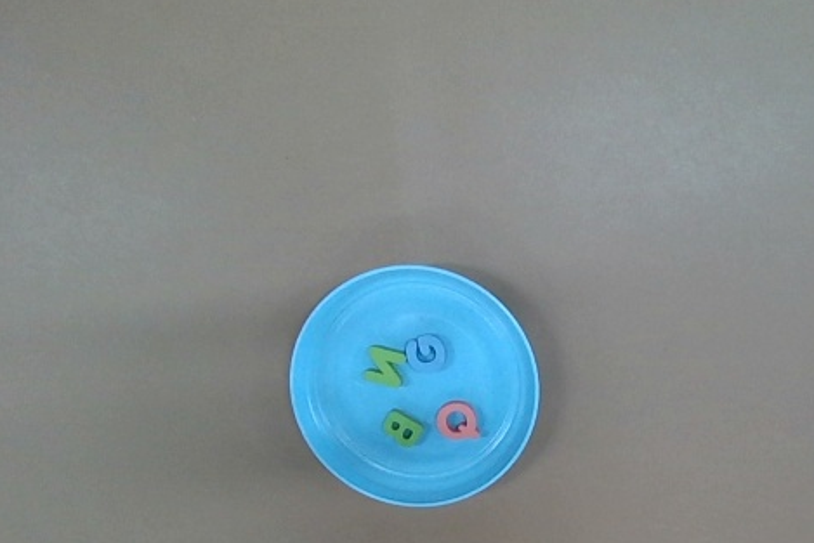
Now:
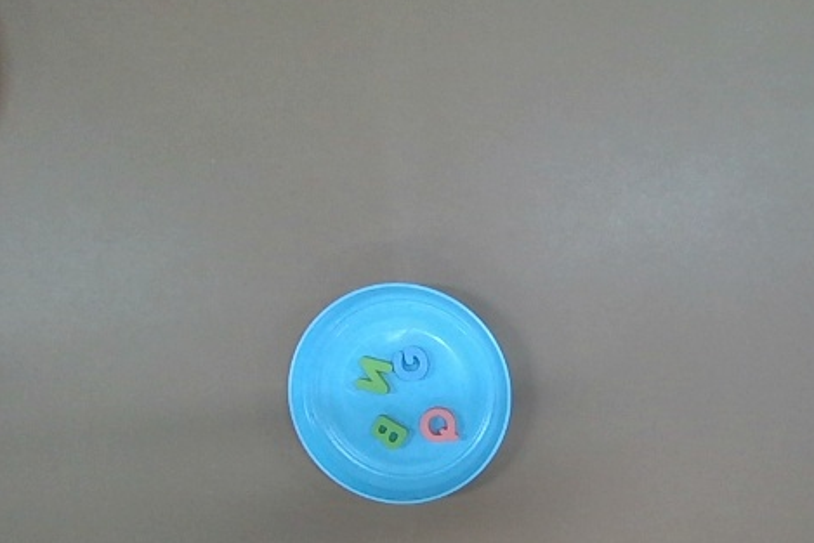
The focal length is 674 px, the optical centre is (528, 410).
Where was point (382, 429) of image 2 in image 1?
[395, 425]
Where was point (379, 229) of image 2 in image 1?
[388, 201]
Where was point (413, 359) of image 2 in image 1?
[429, 349]
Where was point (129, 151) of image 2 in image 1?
[95, 106]
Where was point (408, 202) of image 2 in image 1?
[422, 169]
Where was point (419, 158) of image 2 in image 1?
[434, 118]
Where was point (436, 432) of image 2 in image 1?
[455, 429]
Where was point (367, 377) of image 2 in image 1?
[377, 368]
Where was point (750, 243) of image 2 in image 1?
[811, 221]
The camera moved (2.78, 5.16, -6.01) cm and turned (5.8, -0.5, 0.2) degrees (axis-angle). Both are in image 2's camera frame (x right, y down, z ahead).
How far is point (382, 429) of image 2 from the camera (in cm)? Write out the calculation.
Same point in image 1: (395, 425)
Lens distortion: small
Without the rotation = (395, 425) rotated by (-5.8, 0.5, -0.2) degrees = (400, 494)
Disparity in y = 494 - 429 = 65 px
Pixels from centre = 494 - 410 = 84 px
Depth = (focal length * move down - pixels from centre * move ahead) / disparity = (674 * 5.16 - 84 * (-6.01)) / 65 = (3477.84 - (-504.84)) / 65 = 3982.68 / 65 = 61.3 cm
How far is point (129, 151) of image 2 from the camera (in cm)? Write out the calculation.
Same point in image 1: (95, 106)
Lens distortion: small
Without the rotation = (95, 106) rotated by (-5.8, 0.5, -0.2) degrees = (119, 188)
Disparity in y = 188 - 151 = 37 px
Pixels from centre = 188 - 410 = -222 px
Depth = (focal length * move down - pixels from centre * move ahead) / disparity = (674 * 5.16 - (-222) * (-6.01)) / 37 = (3477.84 - 1334.22) / 37 = 2143.62 / 37 = 57.9 cm
